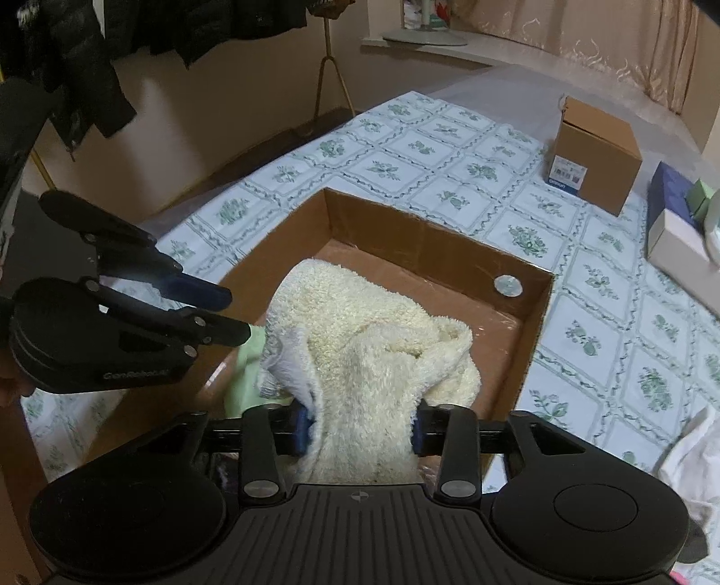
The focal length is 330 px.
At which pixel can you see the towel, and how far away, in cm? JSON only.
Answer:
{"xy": [374, 351], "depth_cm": 10.9}

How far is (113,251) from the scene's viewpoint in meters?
0.138

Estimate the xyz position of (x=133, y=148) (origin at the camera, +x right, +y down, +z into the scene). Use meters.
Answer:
(-0.810, -0.583, 0.900)

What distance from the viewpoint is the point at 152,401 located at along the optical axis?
0.205m

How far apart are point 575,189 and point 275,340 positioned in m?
0.452

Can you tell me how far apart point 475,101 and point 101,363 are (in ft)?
2.393

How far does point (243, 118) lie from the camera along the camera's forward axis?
3.844 feet

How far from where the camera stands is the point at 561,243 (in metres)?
0.328

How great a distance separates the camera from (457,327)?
0.432 feet

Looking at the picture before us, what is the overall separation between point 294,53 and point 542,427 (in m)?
1.528

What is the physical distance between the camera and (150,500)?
0.047m

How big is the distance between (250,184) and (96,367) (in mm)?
369

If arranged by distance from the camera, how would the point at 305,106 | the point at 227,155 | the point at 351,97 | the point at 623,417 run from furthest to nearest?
the point at 351,97
the point at 305,106
the point at 227,155
the point at 623,417

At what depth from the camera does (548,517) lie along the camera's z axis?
0.044 m

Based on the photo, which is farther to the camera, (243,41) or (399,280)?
(243,41)

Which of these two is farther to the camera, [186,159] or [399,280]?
[186,159]

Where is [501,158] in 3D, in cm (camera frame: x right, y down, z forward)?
(21.0, -22.4, 42.7)

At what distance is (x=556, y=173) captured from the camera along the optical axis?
1.234ft
